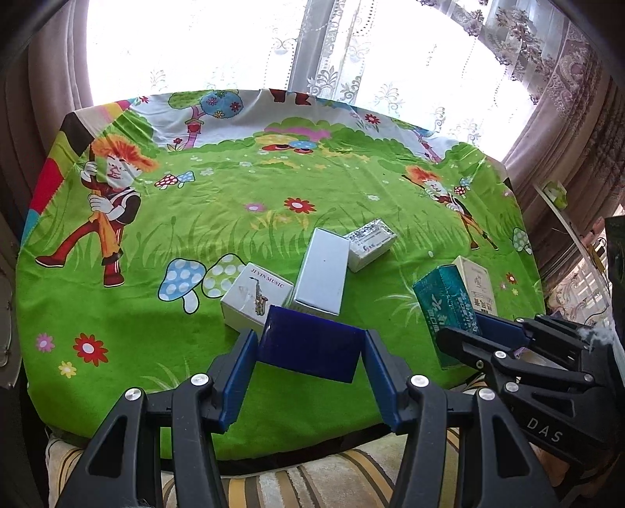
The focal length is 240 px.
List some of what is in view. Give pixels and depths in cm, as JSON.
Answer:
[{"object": "white saxophone box", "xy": [254, 300], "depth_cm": 16.6}, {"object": "green cartoon tablecloth", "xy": [195, 332], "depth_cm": 18.3}, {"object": "plain white box", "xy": [322, 273], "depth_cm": 19.4}, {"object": "small printed white box", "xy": [370, 243], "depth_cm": 25.3}, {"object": "dark blue box", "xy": [308, 347], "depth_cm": 11.0}]

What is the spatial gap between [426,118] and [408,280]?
67.4cm

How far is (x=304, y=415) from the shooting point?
163 millimetres

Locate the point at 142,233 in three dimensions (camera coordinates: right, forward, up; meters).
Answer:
(-0.193, 0.230, 0.043)

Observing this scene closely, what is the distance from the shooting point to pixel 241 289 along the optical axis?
16.8cm

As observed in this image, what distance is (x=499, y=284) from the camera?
1.012ft

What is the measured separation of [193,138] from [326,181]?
11.13 inches

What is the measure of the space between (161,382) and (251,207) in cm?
21.9

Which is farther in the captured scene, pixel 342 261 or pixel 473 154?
pixel 473 154

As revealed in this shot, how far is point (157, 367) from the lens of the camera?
15.7 cm

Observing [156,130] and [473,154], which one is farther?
[473,154]

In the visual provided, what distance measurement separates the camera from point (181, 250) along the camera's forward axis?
0.747ft

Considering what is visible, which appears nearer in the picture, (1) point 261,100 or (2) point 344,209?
(2) point 344,209

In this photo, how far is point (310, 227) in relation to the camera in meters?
0.28

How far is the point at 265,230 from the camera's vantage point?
0.27 m

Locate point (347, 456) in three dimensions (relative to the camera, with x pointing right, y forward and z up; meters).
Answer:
(0.027, 0.129, -0.129)

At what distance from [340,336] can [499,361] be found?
8.5cm

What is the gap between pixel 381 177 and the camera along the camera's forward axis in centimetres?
41.0
